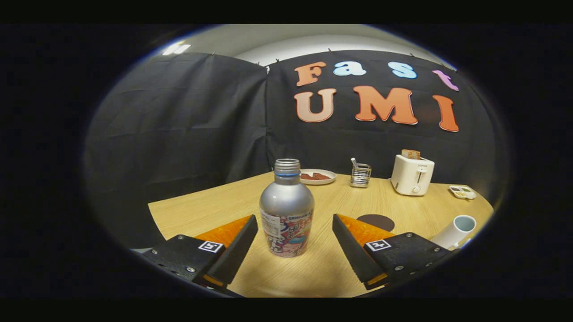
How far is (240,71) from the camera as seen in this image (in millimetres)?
1016

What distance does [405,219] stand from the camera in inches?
11.00

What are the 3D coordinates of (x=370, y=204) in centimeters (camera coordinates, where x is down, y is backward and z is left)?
(14.0, -41.7, -26.4)

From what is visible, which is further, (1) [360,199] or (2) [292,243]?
(1) [360,199]

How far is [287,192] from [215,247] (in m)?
0.107

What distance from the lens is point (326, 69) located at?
2.862ft

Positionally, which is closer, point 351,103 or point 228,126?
point 351,103

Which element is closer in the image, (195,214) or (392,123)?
(195,214)

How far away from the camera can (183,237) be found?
0.074 meters

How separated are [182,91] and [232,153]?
74.8 centimetres

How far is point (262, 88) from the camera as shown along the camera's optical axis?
1231mm

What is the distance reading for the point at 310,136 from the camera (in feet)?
3.630

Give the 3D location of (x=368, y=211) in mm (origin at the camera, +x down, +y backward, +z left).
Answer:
(149, -370, -231)

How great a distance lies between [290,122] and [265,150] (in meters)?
0.376

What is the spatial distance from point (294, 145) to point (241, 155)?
473 millimetres

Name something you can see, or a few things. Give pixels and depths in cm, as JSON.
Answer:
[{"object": "table", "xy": [215, 205], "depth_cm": 39.7}]

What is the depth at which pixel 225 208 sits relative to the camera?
0.388 meters

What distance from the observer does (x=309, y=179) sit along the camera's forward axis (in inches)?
27.03
